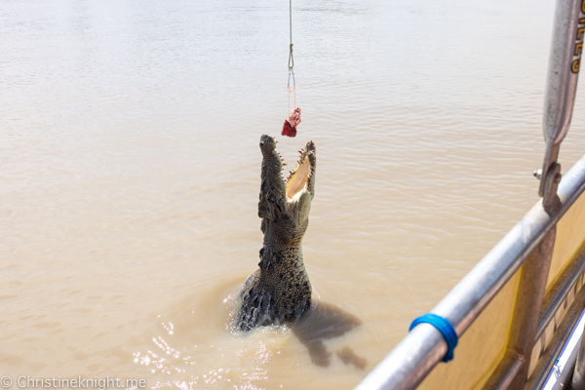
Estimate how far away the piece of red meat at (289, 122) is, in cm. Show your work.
Endpoints: (297, 107), (287, 136)
Physical size ≈ 27.6 cm
Size in the image = √((297 - 287)² + (136 - 107)²) = 31 px
Focal length ≈ 470 px
Distance from the camera = focal length × physical size / size in the image = 470 × 27.6 / 31 = 418.5 cm
